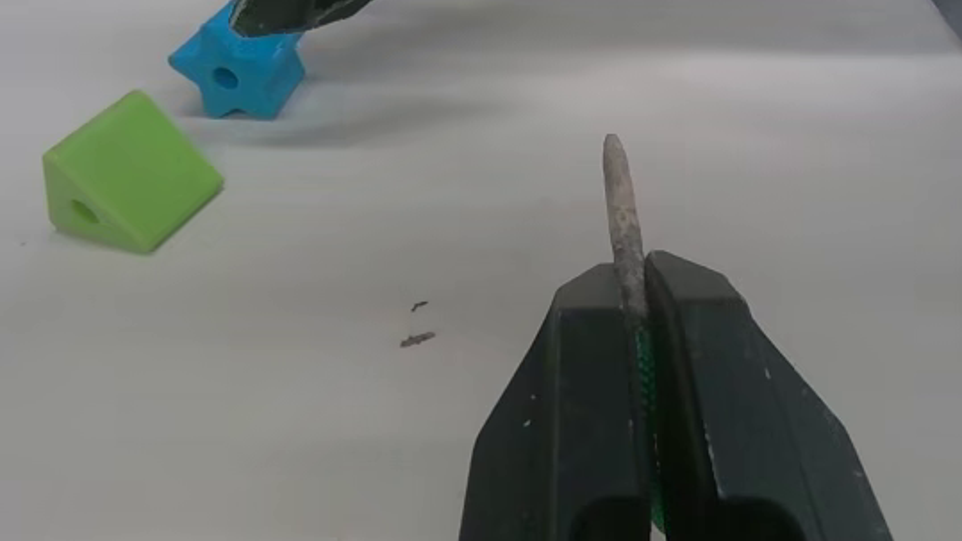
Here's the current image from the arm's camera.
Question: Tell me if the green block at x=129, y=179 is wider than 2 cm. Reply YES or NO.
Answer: YES

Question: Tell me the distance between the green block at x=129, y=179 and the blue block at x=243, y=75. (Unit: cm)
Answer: 5.0

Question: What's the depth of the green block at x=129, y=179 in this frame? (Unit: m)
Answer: 0.172

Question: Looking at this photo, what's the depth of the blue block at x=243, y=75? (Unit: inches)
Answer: 8.2

